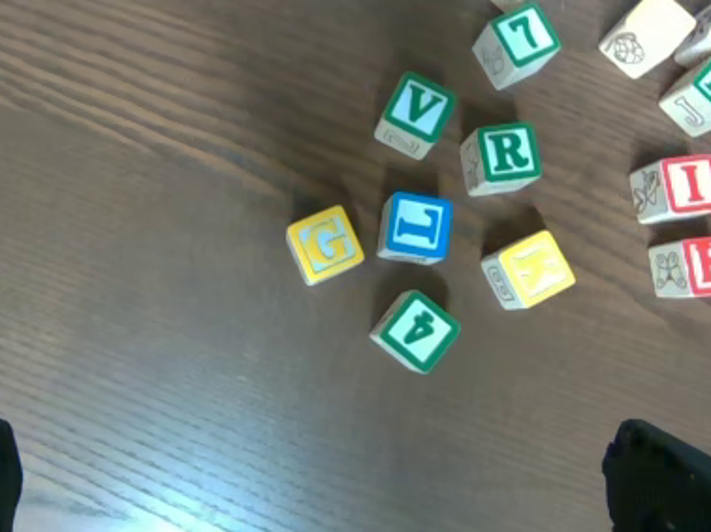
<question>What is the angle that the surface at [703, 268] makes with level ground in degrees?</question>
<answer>Approx. 3 degrees.</answer>
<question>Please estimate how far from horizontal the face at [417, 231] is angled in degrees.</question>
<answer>Approx. 1 degree.</answer>
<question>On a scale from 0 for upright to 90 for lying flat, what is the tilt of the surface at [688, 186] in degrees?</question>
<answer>Approx. 88 degrees.</answer>
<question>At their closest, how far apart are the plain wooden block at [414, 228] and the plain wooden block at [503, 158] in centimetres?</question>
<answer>Approx. 2.1 cm.</answer>
